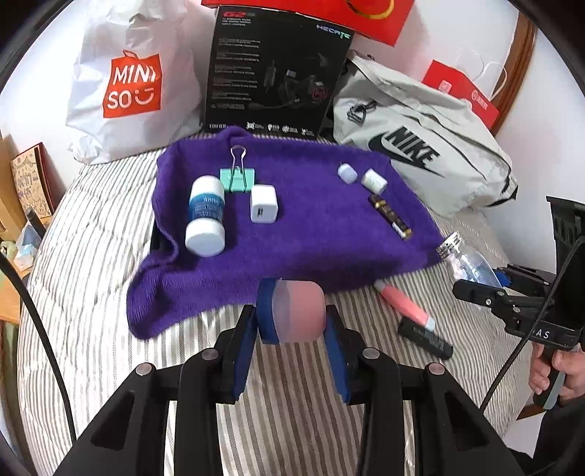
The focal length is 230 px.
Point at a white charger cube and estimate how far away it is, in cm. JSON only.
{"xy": [263, 208], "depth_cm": 22.1}
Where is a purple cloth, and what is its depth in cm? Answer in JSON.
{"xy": [311, 234], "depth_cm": 24.1}
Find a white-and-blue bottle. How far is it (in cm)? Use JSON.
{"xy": [205, 216], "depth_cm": 18.2}
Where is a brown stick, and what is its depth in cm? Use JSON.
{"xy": [390, 216], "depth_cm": 28.1}
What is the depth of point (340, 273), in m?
0.220
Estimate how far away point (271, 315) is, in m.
0.106
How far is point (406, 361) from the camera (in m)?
0.182
